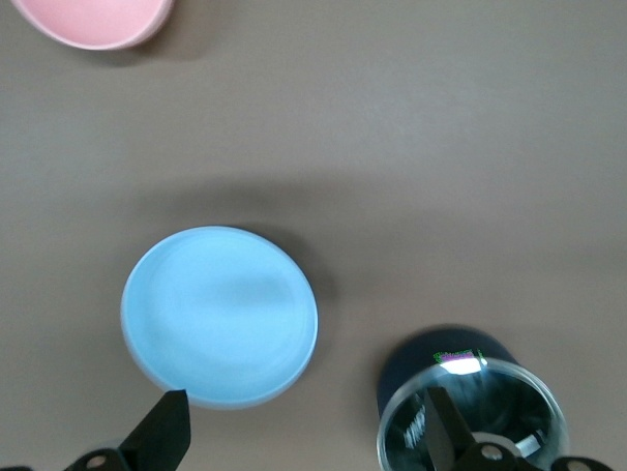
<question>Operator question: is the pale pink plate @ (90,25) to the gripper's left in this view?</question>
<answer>Yes</answer>
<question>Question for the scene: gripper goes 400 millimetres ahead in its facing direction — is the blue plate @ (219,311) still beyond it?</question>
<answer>No</answer>
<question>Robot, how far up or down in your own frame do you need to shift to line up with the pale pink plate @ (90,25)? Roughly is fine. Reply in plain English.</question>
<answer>The gripper's vertical error to the pale pink plate @ (90,25), expressed in its own frame, is 240 millimetres up.</answer>
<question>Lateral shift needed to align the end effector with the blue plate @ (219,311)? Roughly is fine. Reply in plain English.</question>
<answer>In the left-right direction, the blue plate @ (219,311) is displaced from the claw by 110 millimetres to the left.</answer>
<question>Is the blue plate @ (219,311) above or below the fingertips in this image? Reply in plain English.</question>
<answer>The blue plate @ (219,311) appears above the fingertips in the image.</answer>
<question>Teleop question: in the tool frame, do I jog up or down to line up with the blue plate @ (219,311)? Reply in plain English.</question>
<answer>In the end effector's frame, pointing straight at the blue plate @ (219,311) requires the gripper to move down.</answer>
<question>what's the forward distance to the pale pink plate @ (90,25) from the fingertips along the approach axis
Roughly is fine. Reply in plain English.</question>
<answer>For the fingertips to be even with the pale pink plate @ (90,25), the arm must advance 230 millimetres.</answer>
